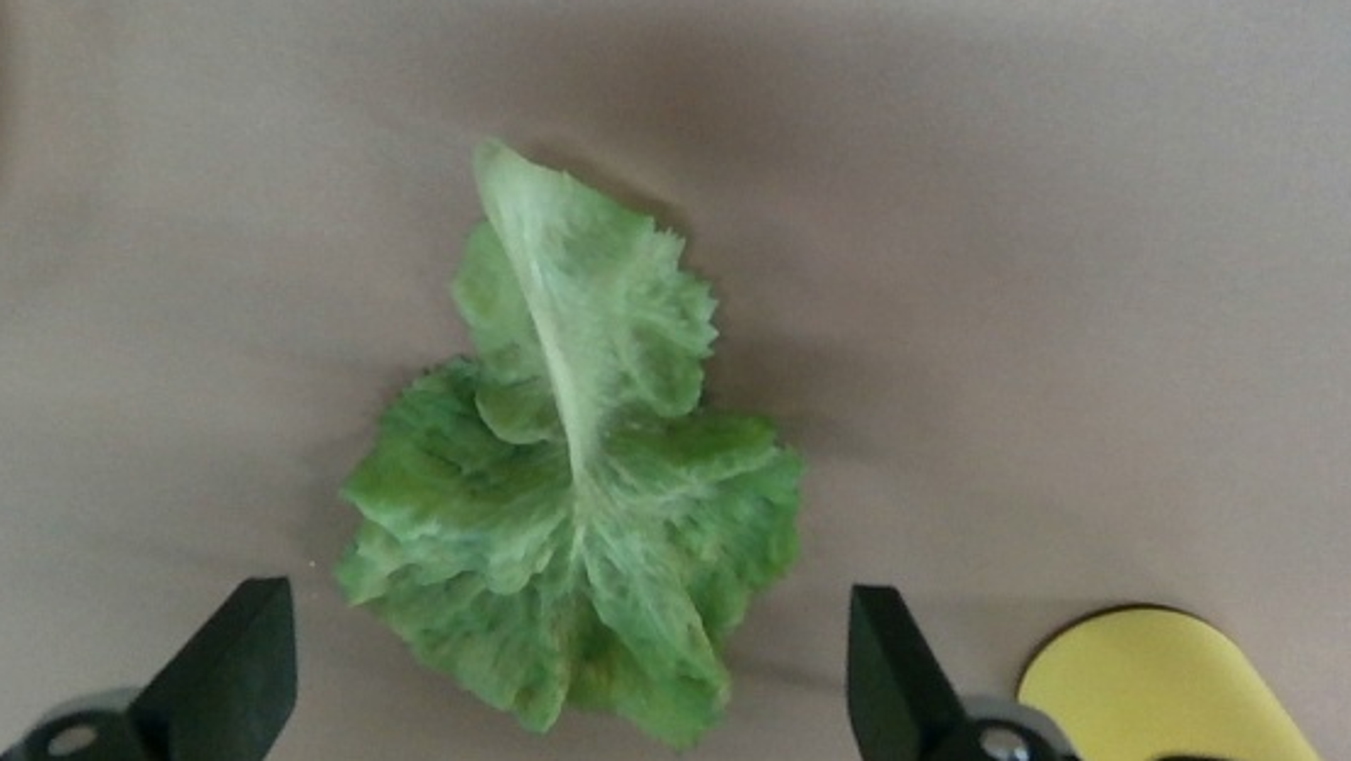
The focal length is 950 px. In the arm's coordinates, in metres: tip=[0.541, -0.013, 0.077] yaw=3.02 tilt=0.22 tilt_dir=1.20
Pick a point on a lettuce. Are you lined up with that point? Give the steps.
Lettuce: pixel (574, 528)
Where the gripper would land: (609, 425)
Error right in the image ~ -0.009 m
Error up in the image ~ -0.031 m
Image right, in the arm's axes = (cos(yaw), sin(yaw)) = (cos(3.02), sin(3.02)) = (-0.993, 0.121)
Image up, in the arm's axes = (-sin(yaw), cos(yaw)) = (-0.121, -0.993)
Move = error right * image right + error up * image up = -0.009 * (-0.993, 0.121) + (-0.031) * (-0.121, -0.993) = (0.013, 0.030) m
Goal = tip + move = (0.541, -0.013) + (0.013, 0.030) = (0.554, 0.017) m
Length of the move = sqrt(0.013**2 + 0.030**2) = 0.033 m
Lined up (within 0.02 m)? 0.033 >= 0.02, so no
